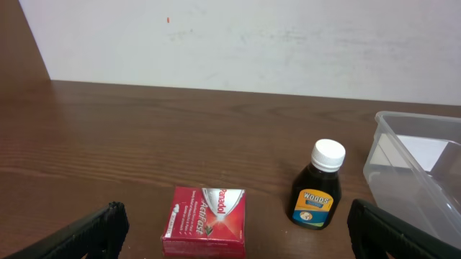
In the photo, the red box at (204, 233) is found to the left of the gripper.
To bring the tool in line with the white cap at (328, 152), nudge it right.
The container at (412, 169) is positioned to the gripper's right.
With the gripper as reference, the bottle at (315, 189) sits to the right.
In the pointing direction, the distance still to close between the jaws and the container at (412, 169) is 13 centimeters.
Viewed through the wrist-mounted camera, the red box at (204, 233) is displaced vertically from the gripper's boresight by 13 centimeters down.
